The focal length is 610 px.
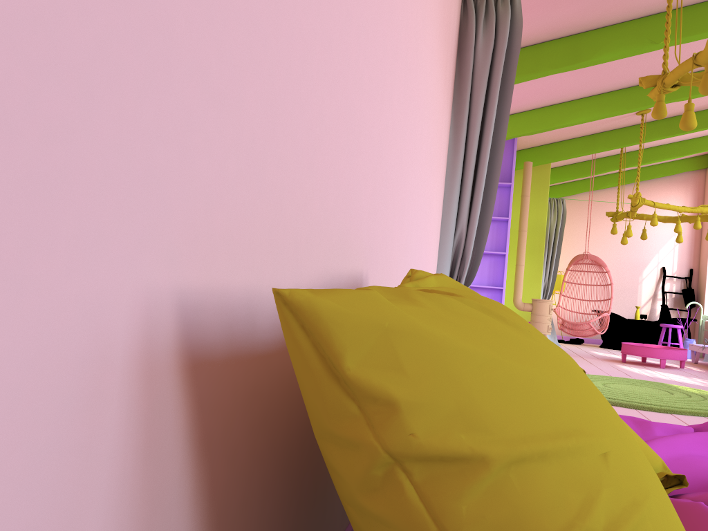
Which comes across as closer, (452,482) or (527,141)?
(452,482)

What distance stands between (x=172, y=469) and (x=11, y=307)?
1.05 feet

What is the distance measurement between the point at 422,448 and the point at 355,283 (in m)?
0.92

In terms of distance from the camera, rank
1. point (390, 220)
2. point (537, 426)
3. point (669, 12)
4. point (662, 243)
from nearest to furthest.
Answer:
point (537, 426) → point (390, 220) → point (669, 12) → point (662, 243)

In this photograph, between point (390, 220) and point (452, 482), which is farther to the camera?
point (390, 220)

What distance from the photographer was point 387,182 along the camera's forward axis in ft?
6.12

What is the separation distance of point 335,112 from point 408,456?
0.79 metres

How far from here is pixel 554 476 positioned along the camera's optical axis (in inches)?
26.7

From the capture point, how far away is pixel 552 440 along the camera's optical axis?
690 mm

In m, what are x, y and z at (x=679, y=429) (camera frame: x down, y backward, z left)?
(0.50, -1.97, -1.05)

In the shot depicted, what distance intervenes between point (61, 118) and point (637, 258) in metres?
13.9

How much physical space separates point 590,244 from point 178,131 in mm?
13578

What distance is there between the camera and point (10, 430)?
44 cm

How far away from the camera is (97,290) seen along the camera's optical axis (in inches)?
20.9

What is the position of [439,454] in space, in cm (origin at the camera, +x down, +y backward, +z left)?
(19, -63, -9)

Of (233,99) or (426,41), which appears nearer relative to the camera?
(233,99)

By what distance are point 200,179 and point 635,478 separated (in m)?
0.64

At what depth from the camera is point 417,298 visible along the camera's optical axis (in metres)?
0.77

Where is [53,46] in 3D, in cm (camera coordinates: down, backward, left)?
(-17, -46, 22)

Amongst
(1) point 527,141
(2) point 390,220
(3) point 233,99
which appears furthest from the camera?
(1) point 527,141

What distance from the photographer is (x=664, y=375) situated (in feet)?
25.1

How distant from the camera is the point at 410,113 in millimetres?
2205

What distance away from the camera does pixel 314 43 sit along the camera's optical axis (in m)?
1.06
